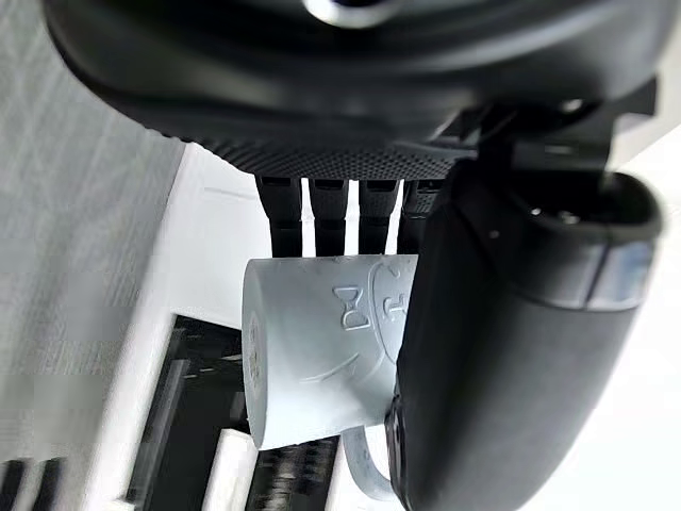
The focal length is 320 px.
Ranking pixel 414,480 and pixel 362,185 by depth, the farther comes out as pixel 362,185.
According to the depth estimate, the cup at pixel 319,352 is 10.4 cm from the camera.
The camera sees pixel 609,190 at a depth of 4.6 cm.
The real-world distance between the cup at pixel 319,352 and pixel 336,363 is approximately 0.7 cm.
